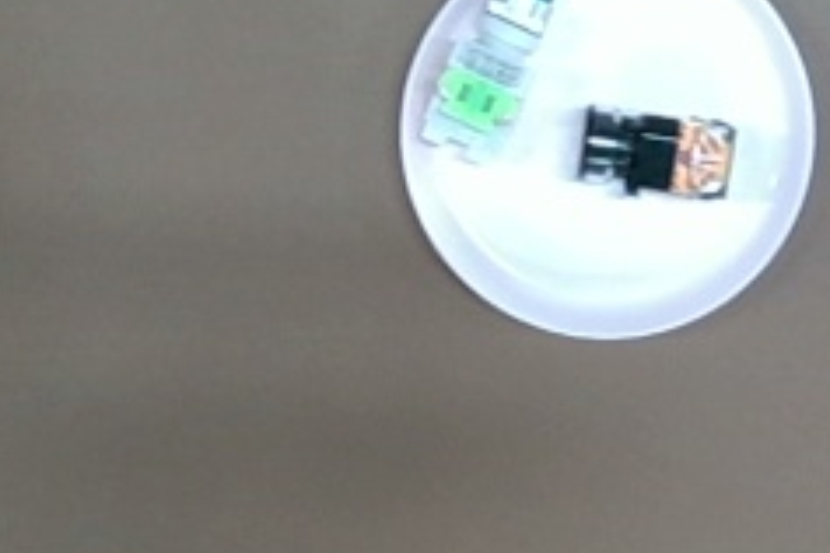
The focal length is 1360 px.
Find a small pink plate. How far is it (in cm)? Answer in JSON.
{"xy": [611, 278], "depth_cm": 63.1}
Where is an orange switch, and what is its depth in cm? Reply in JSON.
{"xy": [656, 152], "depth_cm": 61.6}
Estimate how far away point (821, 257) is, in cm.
62.9
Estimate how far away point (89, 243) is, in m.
0.633
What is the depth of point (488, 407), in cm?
64.0
